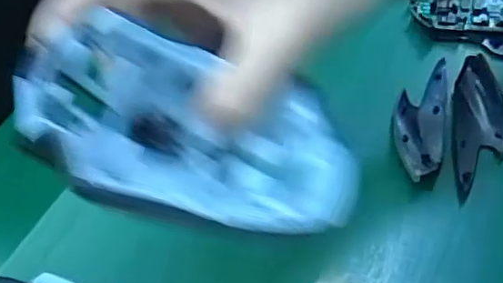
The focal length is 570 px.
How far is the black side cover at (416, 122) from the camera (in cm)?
37.4
